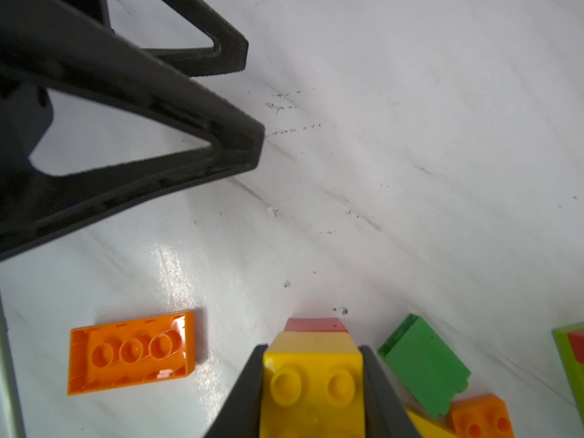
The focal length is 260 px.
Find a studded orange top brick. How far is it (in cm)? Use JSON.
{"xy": [142, 351], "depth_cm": 14.1}
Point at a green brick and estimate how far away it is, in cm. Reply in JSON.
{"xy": [420, 359], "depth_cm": 14.1}
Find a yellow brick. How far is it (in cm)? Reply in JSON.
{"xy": [313, 417], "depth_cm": 7.1}
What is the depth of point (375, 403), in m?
0.07
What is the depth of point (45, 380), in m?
0.15
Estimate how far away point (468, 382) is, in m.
0.14
